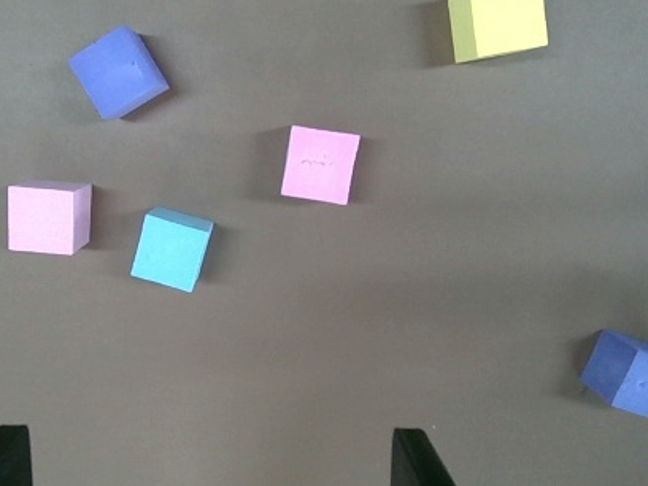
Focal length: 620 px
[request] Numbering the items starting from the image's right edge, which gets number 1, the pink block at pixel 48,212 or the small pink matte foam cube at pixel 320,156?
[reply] the small pink matte foam cube
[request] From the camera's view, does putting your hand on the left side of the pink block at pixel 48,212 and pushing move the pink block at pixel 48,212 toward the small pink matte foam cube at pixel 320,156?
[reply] yes
